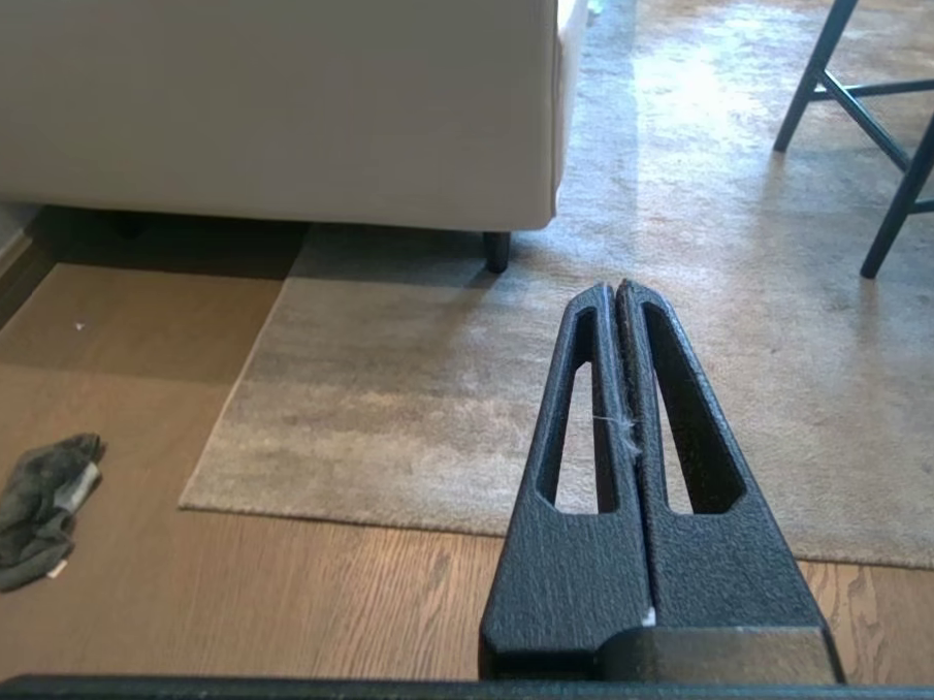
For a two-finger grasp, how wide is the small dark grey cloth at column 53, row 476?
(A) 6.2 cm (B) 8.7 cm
B

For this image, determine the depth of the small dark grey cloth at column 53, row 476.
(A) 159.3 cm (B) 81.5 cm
B

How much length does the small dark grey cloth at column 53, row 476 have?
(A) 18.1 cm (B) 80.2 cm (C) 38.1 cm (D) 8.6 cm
A

